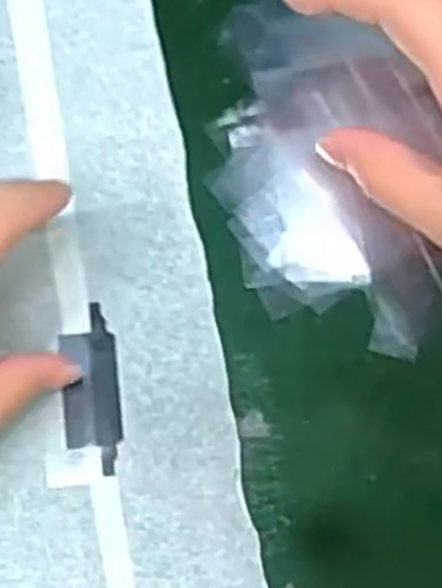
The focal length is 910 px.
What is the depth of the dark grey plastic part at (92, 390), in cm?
30.0
